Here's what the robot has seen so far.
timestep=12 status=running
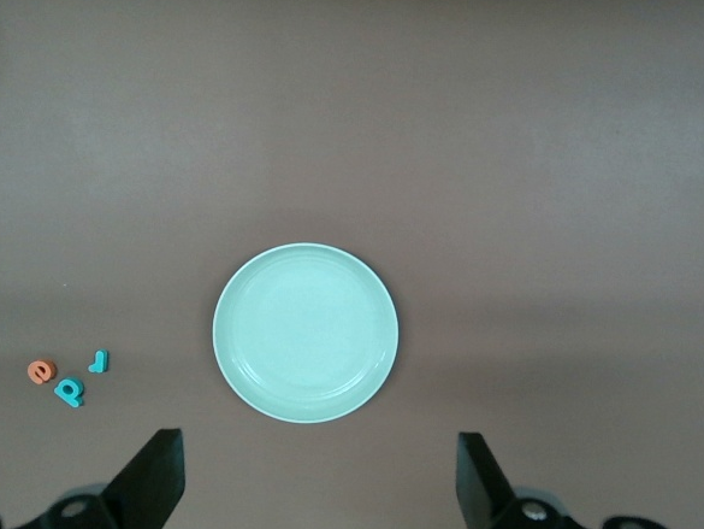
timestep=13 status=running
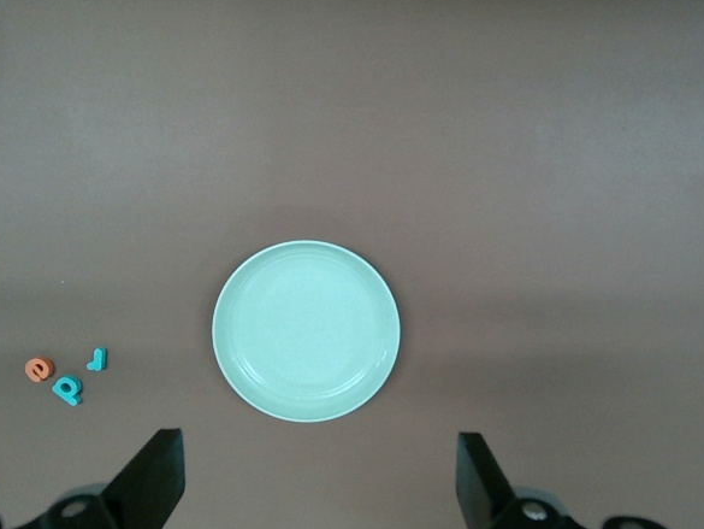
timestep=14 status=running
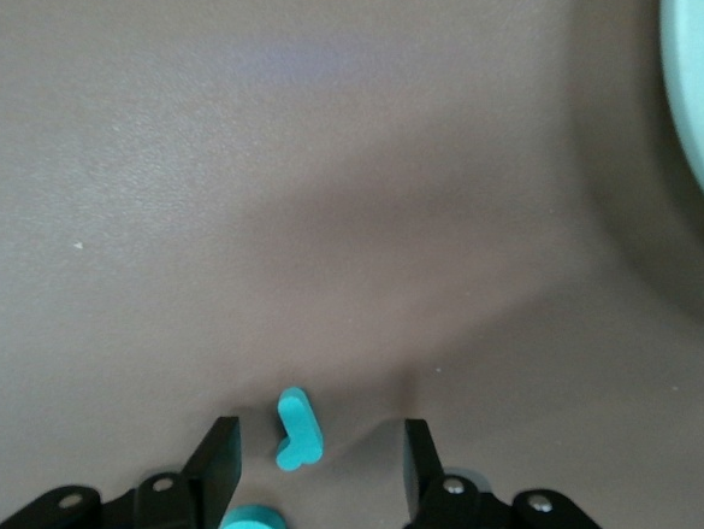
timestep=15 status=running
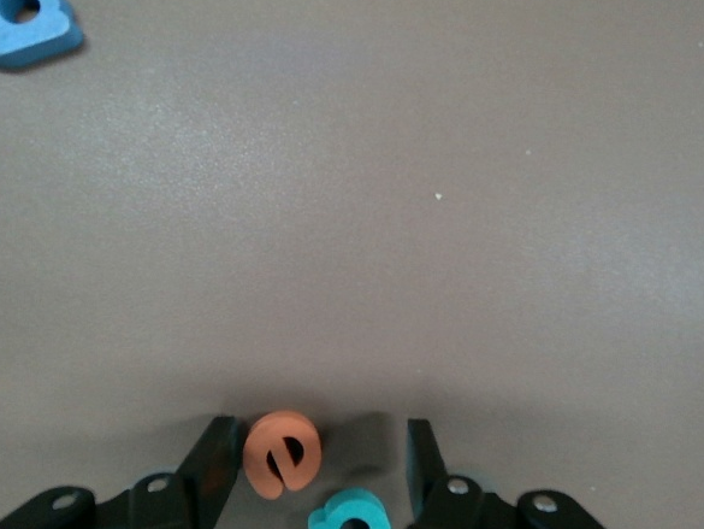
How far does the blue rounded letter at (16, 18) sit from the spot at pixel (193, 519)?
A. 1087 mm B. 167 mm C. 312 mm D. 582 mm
B.
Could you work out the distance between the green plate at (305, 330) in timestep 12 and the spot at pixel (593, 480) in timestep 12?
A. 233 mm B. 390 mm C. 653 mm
B.
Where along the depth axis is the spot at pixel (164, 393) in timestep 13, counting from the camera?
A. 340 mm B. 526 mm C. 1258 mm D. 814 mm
B.
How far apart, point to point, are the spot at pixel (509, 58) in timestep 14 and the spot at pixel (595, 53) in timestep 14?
26 mm
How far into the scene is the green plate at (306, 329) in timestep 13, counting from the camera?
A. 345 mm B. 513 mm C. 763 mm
B.
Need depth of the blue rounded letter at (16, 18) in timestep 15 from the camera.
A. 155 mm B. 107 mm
A.
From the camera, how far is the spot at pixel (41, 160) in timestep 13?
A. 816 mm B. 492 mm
B.
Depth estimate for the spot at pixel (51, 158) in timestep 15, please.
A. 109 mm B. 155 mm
B.
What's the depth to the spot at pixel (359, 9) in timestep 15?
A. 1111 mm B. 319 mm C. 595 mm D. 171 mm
D.
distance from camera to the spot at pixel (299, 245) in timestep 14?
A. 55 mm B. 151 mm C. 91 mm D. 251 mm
B.
